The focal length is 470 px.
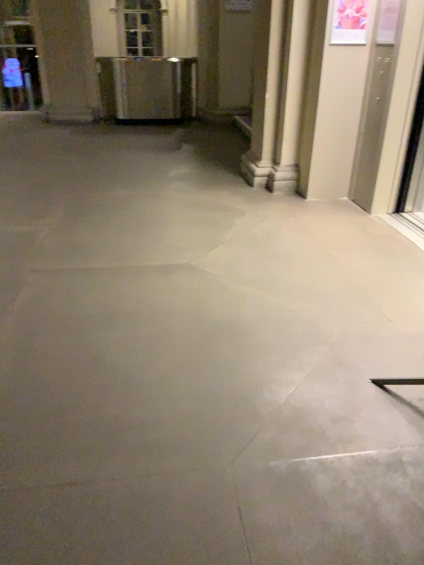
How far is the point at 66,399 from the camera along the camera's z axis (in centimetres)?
200

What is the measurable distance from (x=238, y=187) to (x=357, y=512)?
368 centimetres

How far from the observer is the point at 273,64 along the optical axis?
4.47m

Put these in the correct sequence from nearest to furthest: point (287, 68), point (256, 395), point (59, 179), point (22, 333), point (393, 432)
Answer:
point (393, 432)
point (256, 395)
point (22, 333)
point (287, 68)
point (59, 179)

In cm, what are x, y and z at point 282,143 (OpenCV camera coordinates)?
(70, -130, 462)

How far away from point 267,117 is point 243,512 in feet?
13.0

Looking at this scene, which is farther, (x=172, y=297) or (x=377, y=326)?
(x=172, y=297)

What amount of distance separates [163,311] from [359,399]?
1.16 meters

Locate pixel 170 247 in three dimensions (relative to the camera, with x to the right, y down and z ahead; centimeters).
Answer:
(-30, -21, 346)

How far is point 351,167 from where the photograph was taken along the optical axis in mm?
4430

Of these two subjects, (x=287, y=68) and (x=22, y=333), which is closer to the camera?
(x=22, y=333)

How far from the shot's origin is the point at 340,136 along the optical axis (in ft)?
14.1

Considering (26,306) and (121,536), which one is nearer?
(121,536)

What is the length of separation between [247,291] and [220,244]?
2.39 feet

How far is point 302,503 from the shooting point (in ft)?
5.17

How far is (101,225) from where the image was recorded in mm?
3807

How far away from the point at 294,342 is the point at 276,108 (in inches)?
117

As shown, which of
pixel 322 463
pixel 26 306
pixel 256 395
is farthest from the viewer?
pixel 26 306

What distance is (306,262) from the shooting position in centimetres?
326

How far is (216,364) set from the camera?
7.36 feet

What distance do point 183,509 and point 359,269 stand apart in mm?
2130

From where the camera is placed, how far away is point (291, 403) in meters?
2.01

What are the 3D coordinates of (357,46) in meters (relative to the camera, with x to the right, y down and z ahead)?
(1.23, -1.93, 3.96)
